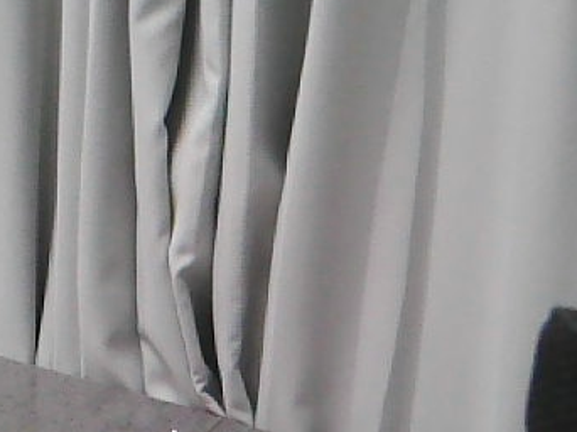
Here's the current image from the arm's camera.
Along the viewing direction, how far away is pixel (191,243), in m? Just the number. 0.705
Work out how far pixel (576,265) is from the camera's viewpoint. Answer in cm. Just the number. 62.9
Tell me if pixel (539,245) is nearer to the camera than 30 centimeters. No.
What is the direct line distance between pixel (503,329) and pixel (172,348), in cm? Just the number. 28.9
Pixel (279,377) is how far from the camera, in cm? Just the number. 72.4
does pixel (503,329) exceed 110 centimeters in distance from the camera No.
